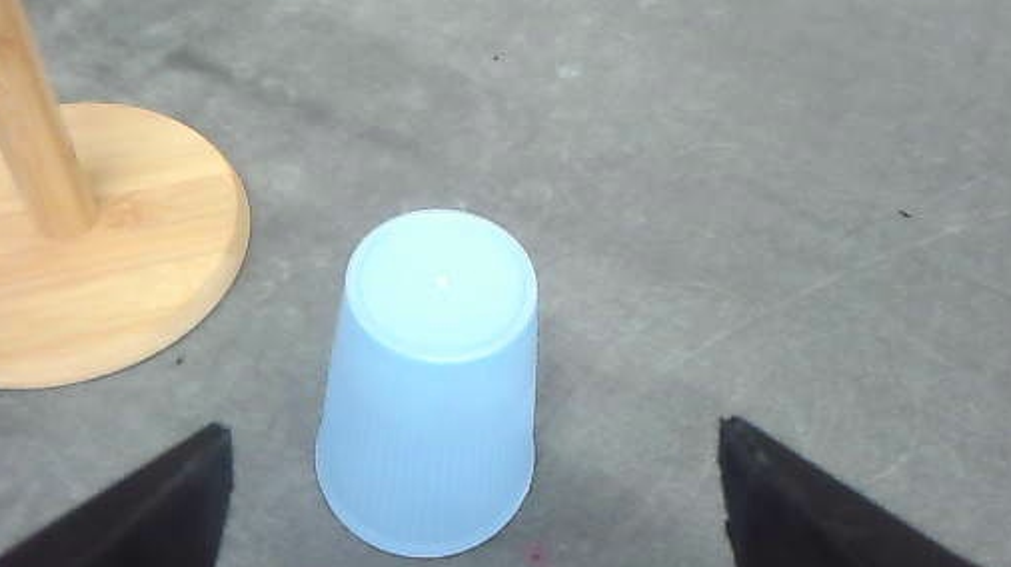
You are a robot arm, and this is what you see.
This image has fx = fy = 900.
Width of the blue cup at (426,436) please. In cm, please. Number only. 6.5
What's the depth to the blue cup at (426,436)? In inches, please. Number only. 10.7
